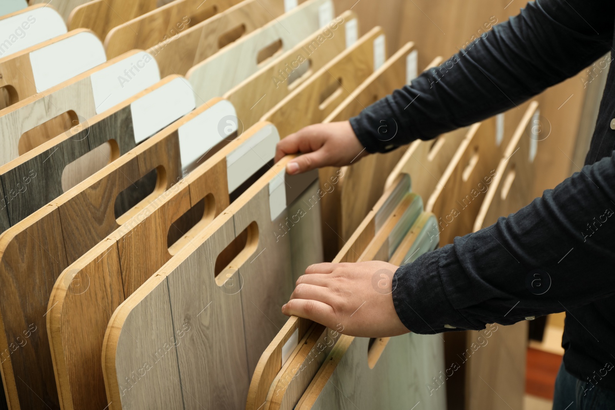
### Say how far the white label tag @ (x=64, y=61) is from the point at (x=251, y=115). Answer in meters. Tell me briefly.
Approximately 0.40 m.

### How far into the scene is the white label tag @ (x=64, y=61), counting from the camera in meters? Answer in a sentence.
It's about 1.55 m away.

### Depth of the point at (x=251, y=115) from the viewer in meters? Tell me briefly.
1.77 m.

